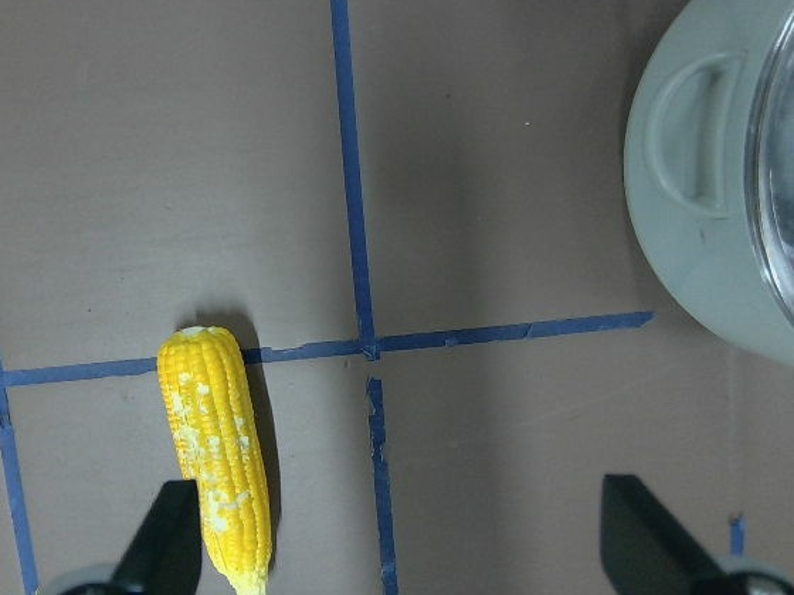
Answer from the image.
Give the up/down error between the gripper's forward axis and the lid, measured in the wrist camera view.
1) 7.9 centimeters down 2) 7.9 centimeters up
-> 2) 7.9 centimeters up
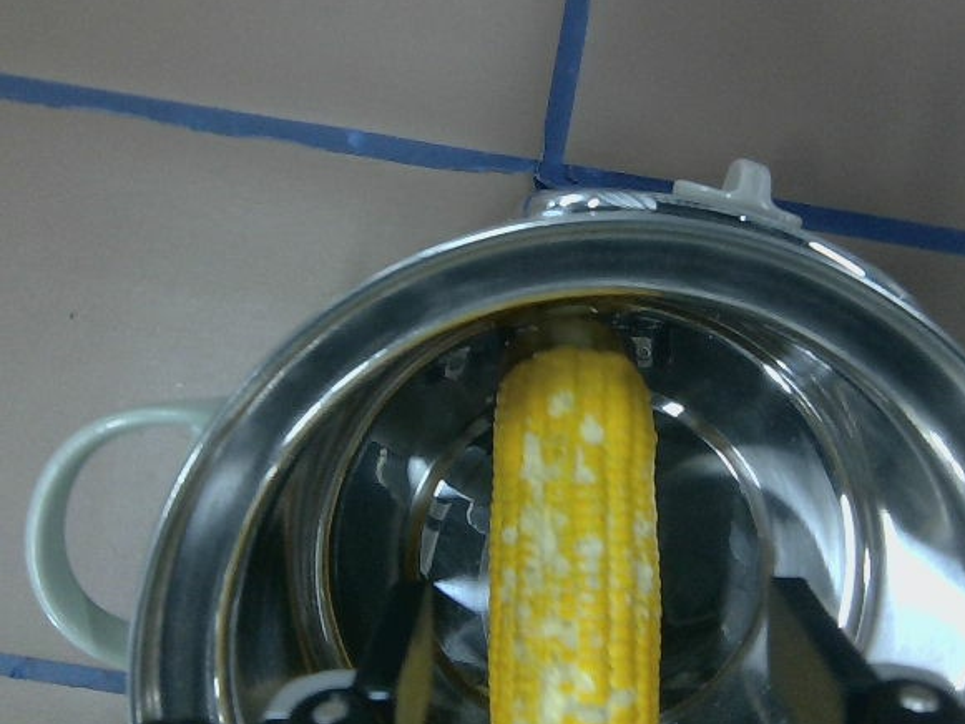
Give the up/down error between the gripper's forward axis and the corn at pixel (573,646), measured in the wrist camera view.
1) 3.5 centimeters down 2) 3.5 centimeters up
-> 1) 3.5 centimeters down
